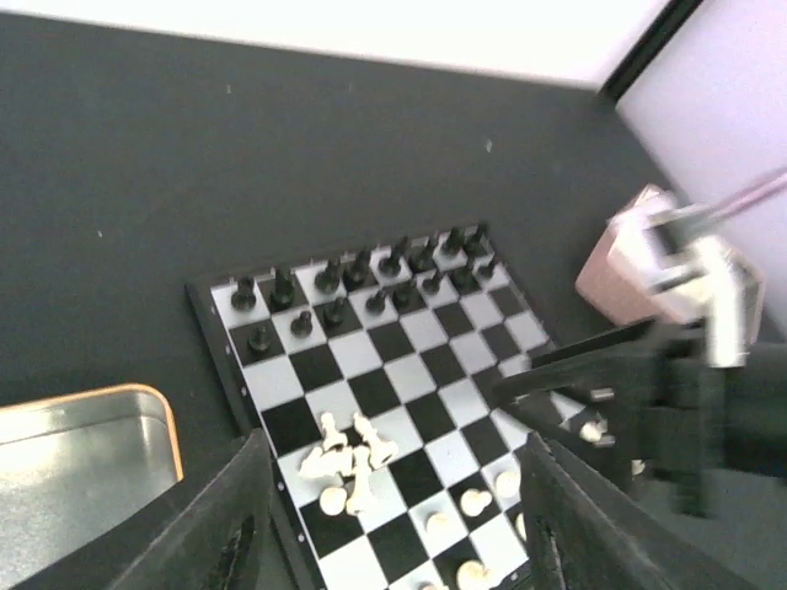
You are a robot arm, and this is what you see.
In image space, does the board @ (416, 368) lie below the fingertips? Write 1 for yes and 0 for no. 0.
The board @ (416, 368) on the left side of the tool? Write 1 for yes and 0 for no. 0
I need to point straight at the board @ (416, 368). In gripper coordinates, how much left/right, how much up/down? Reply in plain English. Go 1.2cm to the right and 13.5cm down.
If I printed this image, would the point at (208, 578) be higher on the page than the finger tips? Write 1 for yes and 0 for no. 0.
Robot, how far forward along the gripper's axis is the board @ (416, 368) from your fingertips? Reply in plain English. 23.6cm ahead.
